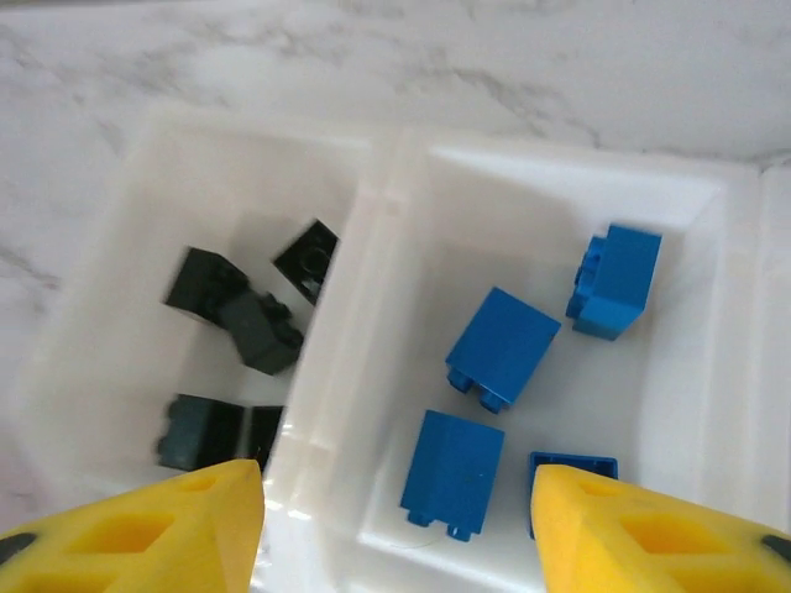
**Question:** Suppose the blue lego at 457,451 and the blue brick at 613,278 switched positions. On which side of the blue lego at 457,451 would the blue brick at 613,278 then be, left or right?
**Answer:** left

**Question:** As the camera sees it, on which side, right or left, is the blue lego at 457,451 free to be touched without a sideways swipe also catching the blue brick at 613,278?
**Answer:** left

